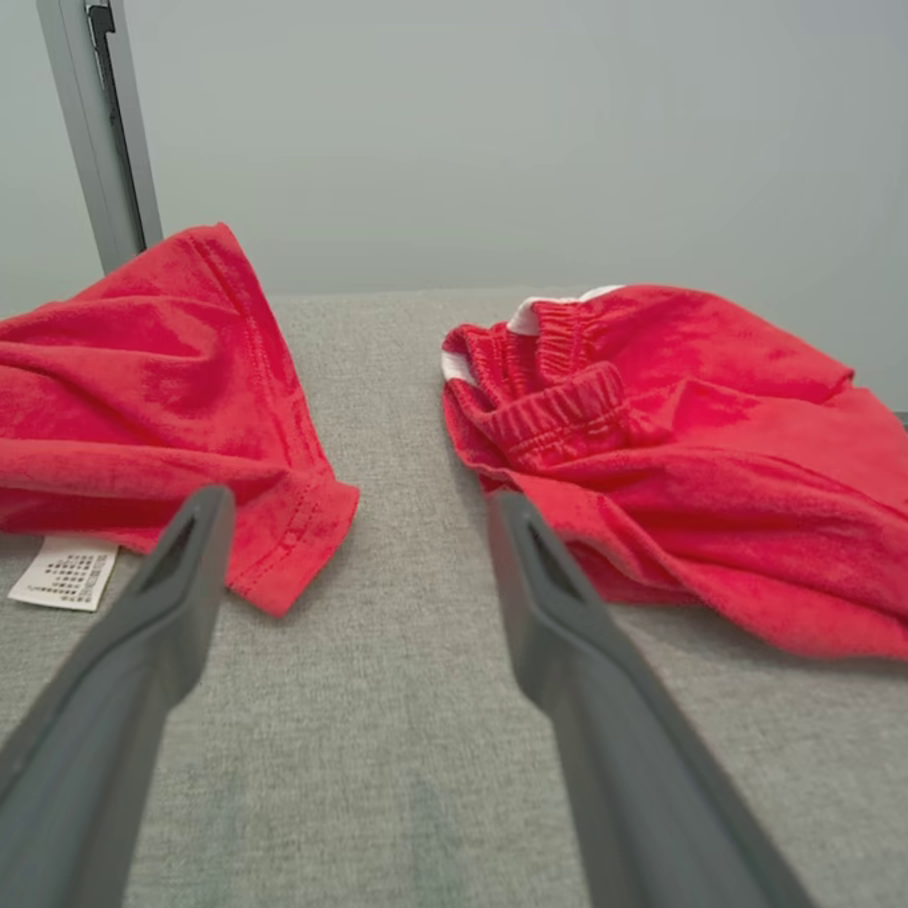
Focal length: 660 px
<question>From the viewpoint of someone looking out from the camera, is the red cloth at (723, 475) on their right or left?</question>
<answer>Right.</answer>
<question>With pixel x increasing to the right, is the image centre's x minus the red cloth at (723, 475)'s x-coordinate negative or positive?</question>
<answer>Negative.</answer>
